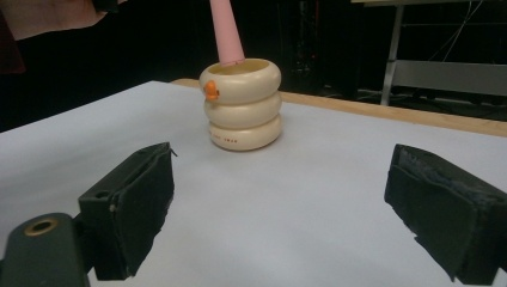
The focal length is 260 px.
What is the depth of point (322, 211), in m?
0.24
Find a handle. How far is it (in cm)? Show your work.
Pixel: (225, 32)
Edges: (216, 33), (237, 29)
Size in pixels = √((237 - 216)² + (33 - 29)²) = 21 px
Actual size ≈ 2.6 cm
Distance from the camera = focal length · actual size / size in pixels = 260 · 2.6 / 21 = 32.2 cm
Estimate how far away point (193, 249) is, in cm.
21.3
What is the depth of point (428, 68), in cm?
140.3
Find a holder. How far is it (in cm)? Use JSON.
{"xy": [242, 108], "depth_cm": 30.4}
